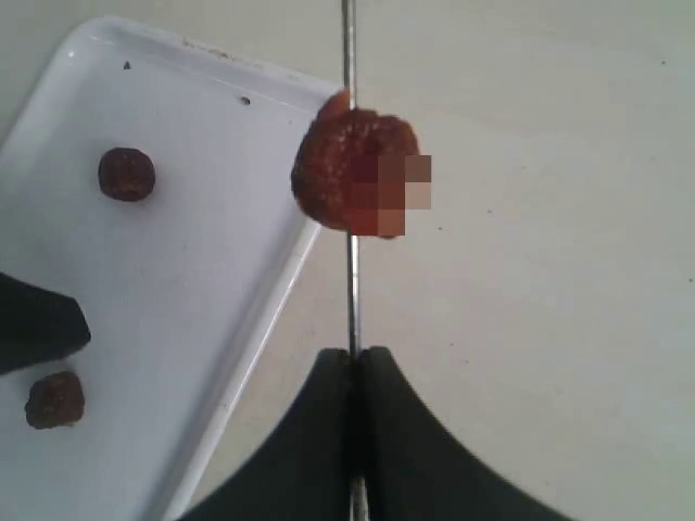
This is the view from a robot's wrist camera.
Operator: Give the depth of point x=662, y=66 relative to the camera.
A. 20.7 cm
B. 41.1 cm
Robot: A
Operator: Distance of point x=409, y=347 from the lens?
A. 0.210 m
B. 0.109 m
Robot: A
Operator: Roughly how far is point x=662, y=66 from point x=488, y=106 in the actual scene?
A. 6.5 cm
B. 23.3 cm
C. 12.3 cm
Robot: A
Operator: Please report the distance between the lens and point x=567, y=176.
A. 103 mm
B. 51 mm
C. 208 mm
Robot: C
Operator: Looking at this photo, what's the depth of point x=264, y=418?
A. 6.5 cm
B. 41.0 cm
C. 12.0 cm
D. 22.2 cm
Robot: D
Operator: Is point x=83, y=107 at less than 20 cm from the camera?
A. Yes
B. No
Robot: B
